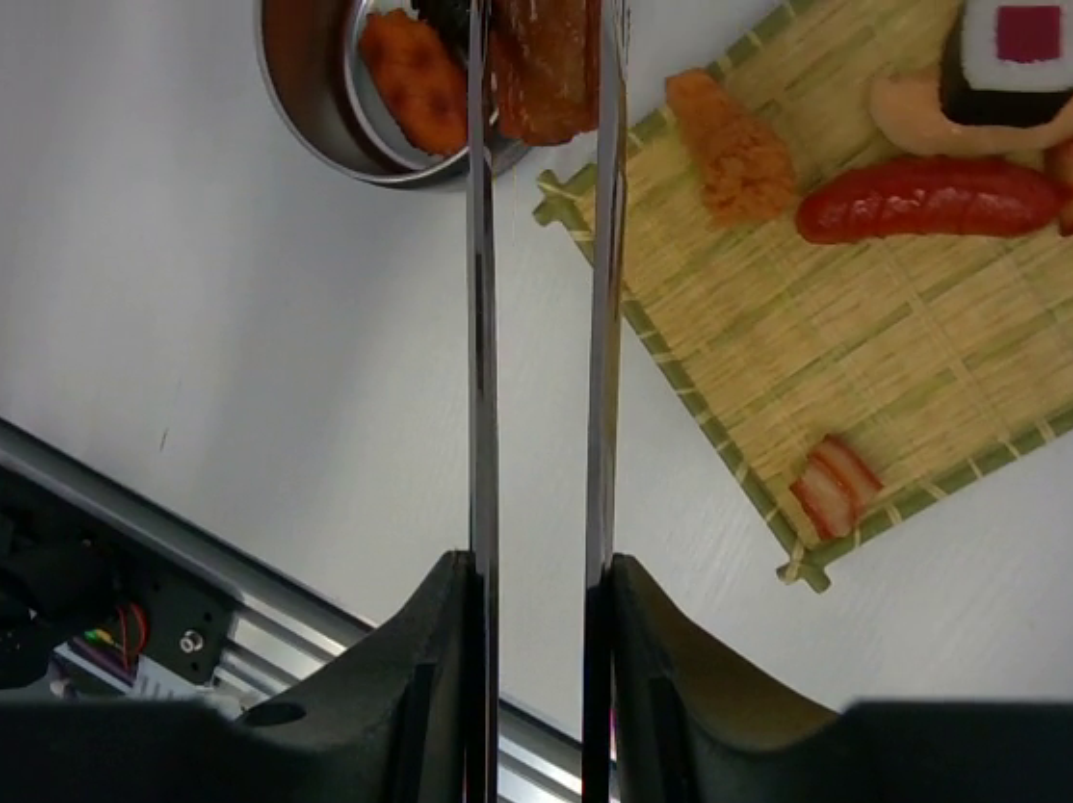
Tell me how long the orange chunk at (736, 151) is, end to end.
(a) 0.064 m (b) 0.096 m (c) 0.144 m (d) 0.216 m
a
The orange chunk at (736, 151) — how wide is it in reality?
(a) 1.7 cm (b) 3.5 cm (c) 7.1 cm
b
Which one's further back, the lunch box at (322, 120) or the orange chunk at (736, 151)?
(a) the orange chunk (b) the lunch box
b
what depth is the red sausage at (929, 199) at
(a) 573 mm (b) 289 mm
b
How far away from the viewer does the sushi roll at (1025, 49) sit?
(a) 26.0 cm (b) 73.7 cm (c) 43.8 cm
a
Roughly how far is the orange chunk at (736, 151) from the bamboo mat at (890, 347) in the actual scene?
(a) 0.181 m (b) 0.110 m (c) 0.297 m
b
